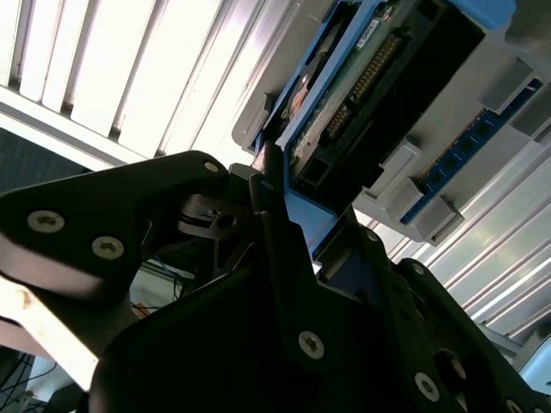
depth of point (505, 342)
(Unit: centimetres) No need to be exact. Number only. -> 41
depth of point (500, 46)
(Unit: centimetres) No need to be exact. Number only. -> 23
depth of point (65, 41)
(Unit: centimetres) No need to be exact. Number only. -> 24
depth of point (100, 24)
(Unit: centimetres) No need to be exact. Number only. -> 24
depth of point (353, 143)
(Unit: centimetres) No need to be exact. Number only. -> 12
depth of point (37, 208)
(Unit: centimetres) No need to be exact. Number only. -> 7
